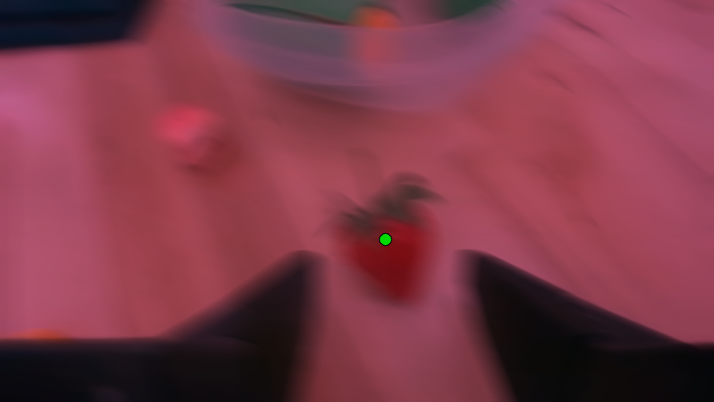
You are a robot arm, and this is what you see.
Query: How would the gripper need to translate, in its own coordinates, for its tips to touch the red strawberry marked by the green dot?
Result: left 0.2 cm, up 0.3 cm, forward 1.0 cm
